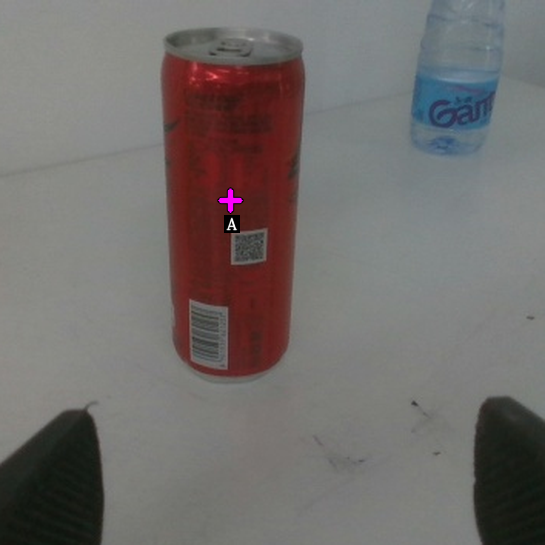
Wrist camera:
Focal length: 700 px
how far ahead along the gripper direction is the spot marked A around 17.0 centimeters
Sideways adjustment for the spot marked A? 1.7 centimeters left
